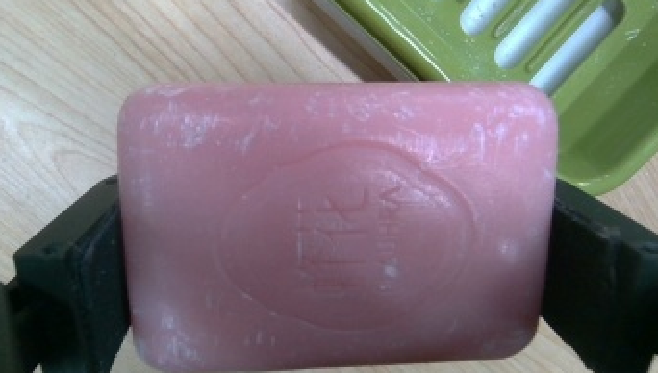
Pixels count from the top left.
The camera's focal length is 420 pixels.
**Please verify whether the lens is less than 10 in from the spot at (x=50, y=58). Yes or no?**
yes

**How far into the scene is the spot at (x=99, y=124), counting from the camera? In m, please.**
The spot at (x=99, y=124) appears at a camera distance of 0.147 m.

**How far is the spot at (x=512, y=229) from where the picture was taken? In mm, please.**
The spot at (x=512, y=229) sits 71 mm from the camera.

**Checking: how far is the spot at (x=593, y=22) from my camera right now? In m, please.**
The spot at (x=593, y=22) appears at a camera distance of 0.150 m.

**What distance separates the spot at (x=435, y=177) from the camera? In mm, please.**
Seen from the camera, the spot at (x=435, y=177) lies at a depth of 67 mm.

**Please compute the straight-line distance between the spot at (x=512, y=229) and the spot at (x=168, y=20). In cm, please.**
The 3D distance between the spot at (x=512, y=229) and the spot at (x=168, y=20) comes to 12.8 cm.

